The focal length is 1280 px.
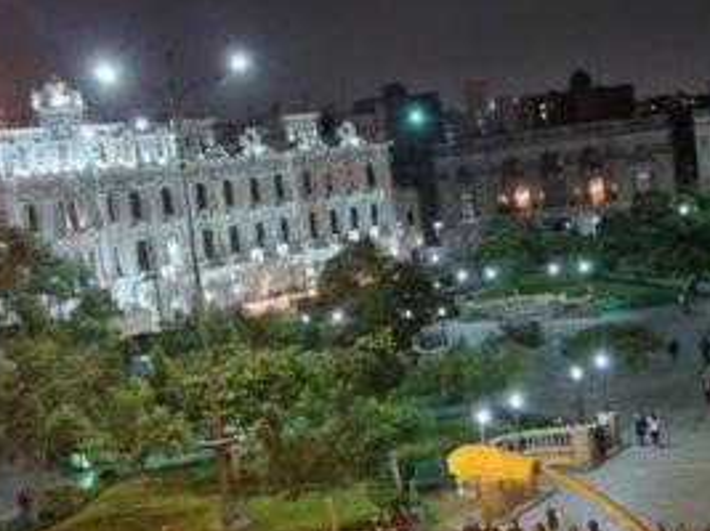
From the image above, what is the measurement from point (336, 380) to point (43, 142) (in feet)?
120

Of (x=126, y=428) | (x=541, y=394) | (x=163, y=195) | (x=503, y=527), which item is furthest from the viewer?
(x=163, y=195)

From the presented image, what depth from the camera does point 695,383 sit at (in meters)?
45.7

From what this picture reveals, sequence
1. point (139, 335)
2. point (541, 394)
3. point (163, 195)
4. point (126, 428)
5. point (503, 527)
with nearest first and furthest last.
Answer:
point (503, 527) < point (126, 428) < point (541, 394) < point (139, 335) < point (163, 195)

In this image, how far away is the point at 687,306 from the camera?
6621 centimetres

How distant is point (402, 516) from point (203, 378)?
473 inches

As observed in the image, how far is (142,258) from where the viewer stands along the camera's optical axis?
7458 centimetres

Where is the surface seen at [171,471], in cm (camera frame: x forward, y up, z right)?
(4138, -664, -590)

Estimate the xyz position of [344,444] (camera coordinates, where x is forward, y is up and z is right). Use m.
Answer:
(33.61, -4.71, -0.28)

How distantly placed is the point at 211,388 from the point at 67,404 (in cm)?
688

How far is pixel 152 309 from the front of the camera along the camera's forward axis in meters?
74.2

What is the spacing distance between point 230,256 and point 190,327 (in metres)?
27.7

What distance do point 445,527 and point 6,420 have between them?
13.4 m

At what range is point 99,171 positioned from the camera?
71247 millimetres

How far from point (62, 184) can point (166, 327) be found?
17841 mm

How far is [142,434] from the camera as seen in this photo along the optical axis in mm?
35184

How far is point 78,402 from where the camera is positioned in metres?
36.6

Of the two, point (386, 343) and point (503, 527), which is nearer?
point (503, 527)

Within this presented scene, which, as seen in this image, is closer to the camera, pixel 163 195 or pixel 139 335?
pixel 139 335

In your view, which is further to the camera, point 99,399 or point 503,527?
point 99,399

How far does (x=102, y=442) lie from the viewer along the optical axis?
34454 mm

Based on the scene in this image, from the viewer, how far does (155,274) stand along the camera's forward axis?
7204cm

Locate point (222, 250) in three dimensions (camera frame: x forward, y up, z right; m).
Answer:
(79.80, 0.90, -8.23)
